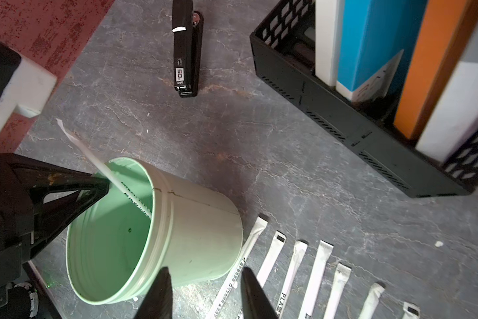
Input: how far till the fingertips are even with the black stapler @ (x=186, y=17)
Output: For the fingertips to be even with the black stapler @ (x=186, y=17), the arm must advance 33.8cm.
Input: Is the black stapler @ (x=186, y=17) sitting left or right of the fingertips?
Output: The black stapler @ (x=186, y=17) is positioned to the gripper's left.
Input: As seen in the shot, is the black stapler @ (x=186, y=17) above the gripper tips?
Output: Yes.
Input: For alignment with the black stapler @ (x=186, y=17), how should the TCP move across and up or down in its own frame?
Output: The sideways and vertical offset from the gripper's axis to the black stapler @ (x=186, y=17) is 3.6cm left and 11.3cm up.
